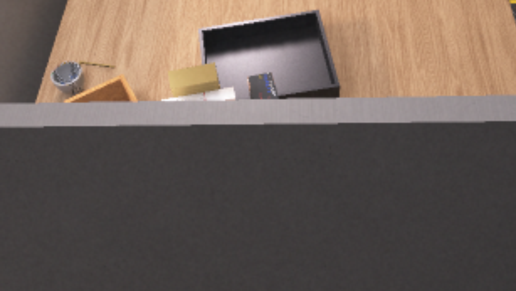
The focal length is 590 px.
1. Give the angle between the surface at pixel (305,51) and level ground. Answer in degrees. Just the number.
0
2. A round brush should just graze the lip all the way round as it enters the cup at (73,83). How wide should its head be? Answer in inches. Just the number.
2.1
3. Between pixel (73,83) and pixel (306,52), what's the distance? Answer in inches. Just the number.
18.2
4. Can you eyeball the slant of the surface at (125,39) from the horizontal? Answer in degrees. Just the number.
0
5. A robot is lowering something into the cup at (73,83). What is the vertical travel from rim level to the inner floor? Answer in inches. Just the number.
1.6
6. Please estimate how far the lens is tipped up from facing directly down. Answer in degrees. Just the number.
33
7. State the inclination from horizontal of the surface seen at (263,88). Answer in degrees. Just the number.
0
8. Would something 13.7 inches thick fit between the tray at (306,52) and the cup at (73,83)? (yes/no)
No.
